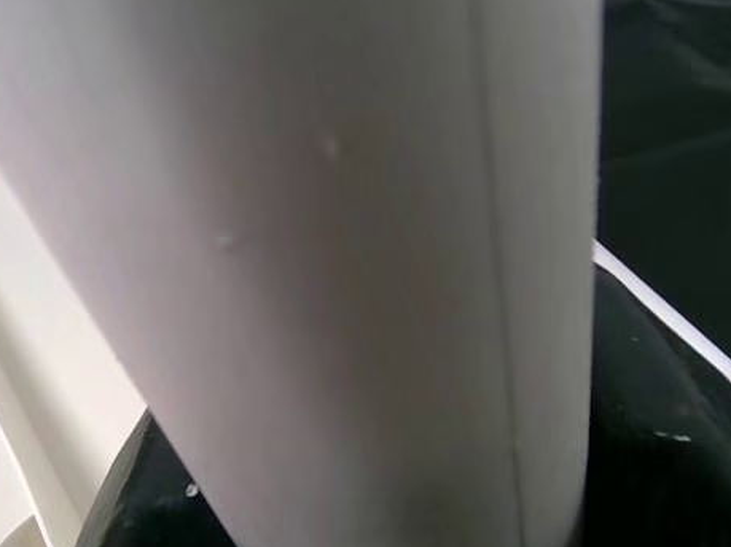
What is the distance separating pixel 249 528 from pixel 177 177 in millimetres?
32

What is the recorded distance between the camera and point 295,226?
0.04 meters

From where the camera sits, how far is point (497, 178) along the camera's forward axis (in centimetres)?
4.7

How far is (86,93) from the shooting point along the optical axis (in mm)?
43

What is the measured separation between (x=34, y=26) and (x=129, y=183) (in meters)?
0.01

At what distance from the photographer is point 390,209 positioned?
4.5cm

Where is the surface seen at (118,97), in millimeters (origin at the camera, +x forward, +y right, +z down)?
(42, -17, -12)

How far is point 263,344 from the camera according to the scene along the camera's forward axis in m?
0.05

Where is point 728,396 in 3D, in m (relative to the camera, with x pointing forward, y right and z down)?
(0.064, 0.035, 0.012)

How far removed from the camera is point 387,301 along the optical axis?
0.159 ft

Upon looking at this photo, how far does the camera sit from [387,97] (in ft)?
0.14

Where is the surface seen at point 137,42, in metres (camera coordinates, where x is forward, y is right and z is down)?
(0.040, -0.014, -0.015)

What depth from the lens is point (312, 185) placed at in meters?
0.04

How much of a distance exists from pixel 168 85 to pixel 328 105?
0.034 ft

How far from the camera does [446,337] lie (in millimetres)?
51

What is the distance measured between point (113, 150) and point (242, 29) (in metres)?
0.01

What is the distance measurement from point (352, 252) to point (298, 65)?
13 mm
